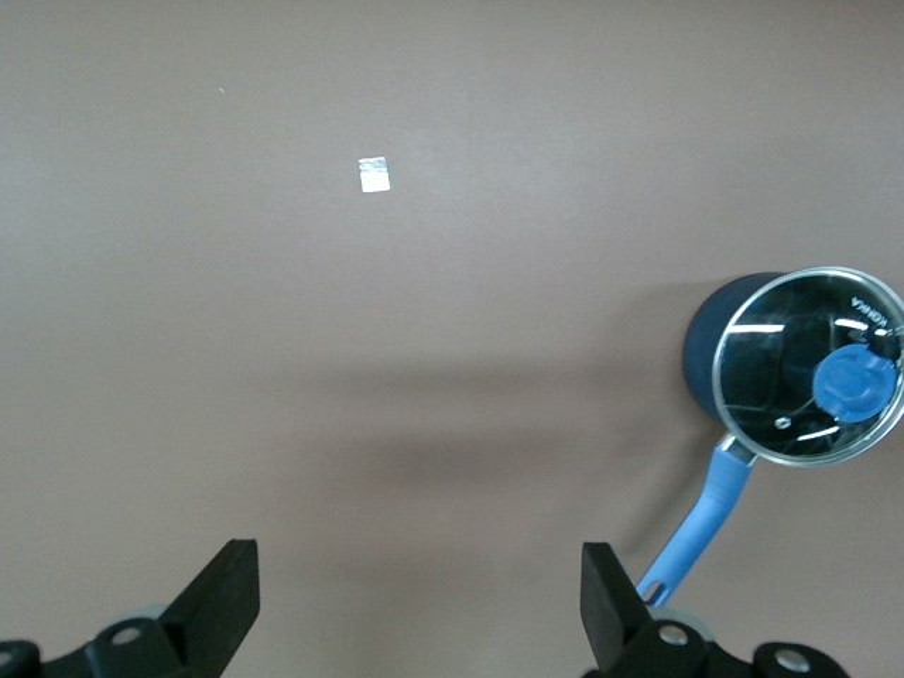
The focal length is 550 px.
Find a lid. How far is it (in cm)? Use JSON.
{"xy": [808, 353], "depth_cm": 45.0}
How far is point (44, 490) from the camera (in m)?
0.570
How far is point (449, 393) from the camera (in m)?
0.547
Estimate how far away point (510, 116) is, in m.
0.506
